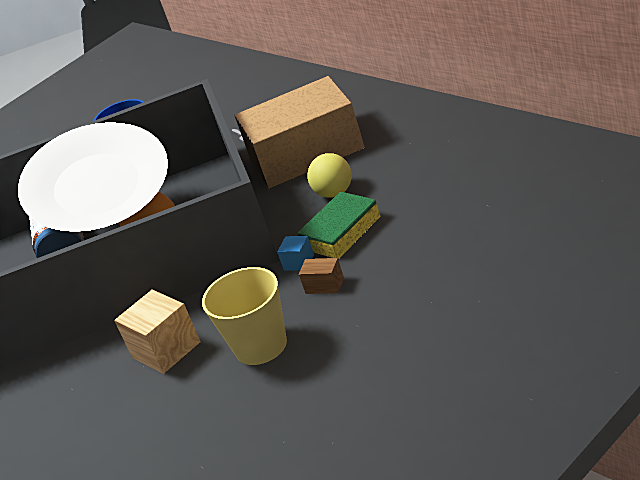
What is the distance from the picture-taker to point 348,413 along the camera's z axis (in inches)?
49.69

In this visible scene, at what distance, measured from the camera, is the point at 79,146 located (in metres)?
1.632

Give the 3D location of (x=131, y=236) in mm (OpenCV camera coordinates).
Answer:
(-221, -4, 1441)

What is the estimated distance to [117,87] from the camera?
2.029 meters

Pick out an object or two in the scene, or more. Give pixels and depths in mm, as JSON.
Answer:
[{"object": "cup", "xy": [252, 328], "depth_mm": 1322}]

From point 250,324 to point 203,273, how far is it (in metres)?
0.194

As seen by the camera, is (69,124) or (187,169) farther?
(69,124)

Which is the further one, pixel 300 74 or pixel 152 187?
pixel 300 74

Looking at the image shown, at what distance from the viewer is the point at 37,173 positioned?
1.603 meters

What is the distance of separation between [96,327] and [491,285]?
0.483 meters

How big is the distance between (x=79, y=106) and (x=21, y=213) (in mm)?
346

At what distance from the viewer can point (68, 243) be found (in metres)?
1.596

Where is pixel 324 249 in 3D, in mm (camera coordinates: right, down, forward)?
(5, 11, 1482)

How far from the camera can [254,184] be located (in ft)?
5.475

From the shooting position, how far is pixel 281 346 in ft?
4.480

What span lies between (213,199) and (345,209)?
17.0 cm

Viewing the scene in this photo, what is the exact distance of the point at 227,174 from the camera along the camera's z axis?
1703 millimetres

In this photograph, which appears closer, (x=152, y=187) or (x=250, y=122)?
(x=152, y=187)
